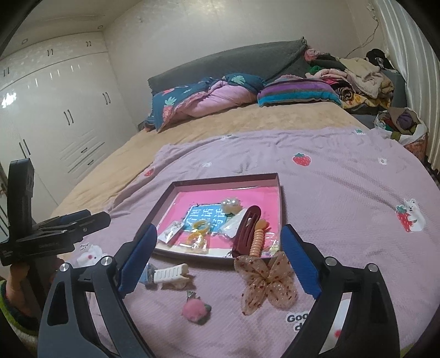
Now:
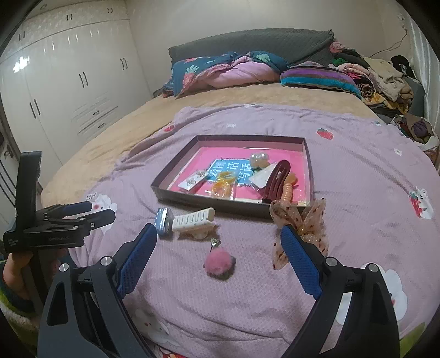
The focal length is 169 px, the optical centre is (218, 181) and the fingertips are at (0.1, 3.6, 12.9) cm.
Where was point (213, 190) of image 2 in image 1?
[188, 242]
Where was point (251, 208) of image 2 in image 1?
[220, 261]
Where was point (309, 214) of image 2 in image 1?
[273, 266]
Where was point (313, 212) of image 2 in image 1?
[277, 264]
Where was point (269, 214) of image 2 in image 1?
[235, 269]
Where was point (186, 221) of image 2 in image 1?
[164, 276]
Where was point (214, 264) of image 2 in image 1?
[189, 314]
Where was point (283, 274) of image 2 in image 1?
[253, 319]
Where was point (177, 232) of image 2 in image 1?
[159, 283]
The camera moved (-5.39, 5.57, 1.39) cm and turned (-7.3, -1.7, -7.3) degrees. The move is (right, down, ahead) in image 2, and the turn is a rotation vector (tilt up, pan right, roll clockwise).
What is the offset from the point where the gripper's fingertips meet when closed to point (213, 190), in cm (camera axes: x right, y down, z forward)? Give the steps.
In image 1: (188, 242)
Lens distortion: too large to triangulate
Depth by eye ≈ 31.6 cm
Right of the camera = (x - centre x) × depth / focal length = (213 - 218) × 31.6 / 169 = -0.9 cm
Down from the camera = (y - centre y) × depth / focal length = (190 - 181) × 31.6 / 169 = 1.7 cm
From the fingertips = (right, down, depth) - fingertips = (-0.9, 1.7, 31.6) - (0.1, 3.6, 12.9) = (-1.0, -1.9, 18.7) cm
Is that point where the fingertips would close? no
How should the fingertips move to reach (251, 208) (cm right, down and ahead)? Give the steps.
In image 1: (220, 261)
Lens distortion: small
Corrected for the turn = (220, 261) rotated by (7.3, 1.7, 7.3) degrees = (216, 236)
Parallax in x = 216 - 251 = -35 px
Pixels from centre = 216 - 218 = -2 px
Depth = (focal length × move right - pixels from centre × move ahead) / parallax = (169 × (-5.39) - (-2) × 1.39) / (-35) = (-910.91 - (-2.78)) / (-35) = -908.13 / (-35) = 25.9 cm
Right of the camera ≈ 5.1 cm
Down from the camera ≈ 4.4 cm
From the fingertips = (right, down, depth) - fingertips = (5.1, 4.4, 25.9) - (0.1, 3.6, 12.9) = (5.0, 0.8, 13.0) cm
Is that point where the fingertips would close? no
